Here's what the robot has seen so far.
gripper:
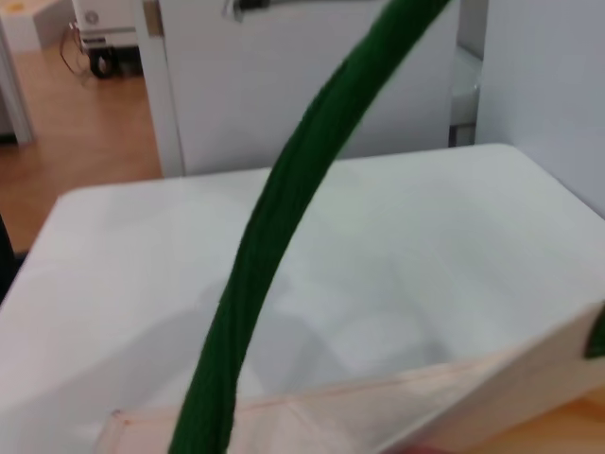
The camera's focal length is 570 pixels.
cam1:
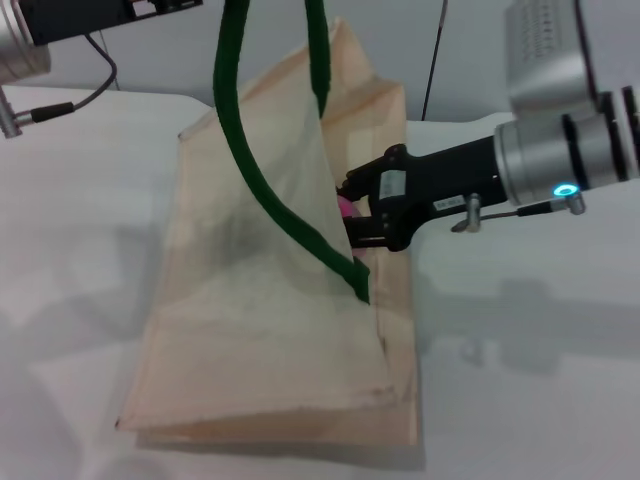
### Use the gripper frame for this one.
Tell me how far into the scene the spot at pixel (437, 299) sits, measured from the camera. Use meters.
0.477m

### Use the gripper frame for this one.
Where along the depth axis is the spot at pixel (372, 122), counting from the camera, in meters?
0.756m

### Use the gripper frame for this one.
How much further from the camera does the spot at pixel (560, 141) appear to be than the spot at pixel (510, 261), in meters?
0.116m

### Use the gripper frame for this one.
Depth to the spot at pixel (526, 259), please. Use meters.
0.518m

